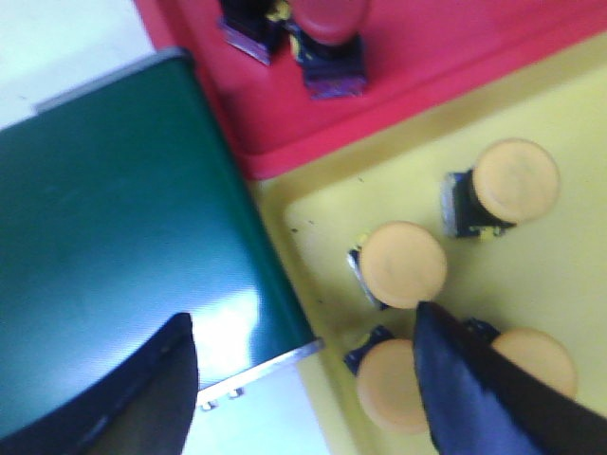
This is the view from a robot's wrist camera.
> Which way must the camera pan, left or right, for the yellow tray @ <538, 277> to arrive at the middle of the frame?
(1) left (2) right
(2)
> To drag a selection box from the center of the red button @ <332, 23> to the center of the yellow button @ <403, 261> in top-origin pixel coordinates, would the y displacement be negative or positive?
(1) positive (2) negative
(1)
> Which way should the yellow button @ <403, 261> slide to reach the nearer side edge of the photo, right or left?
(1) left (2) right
(2)
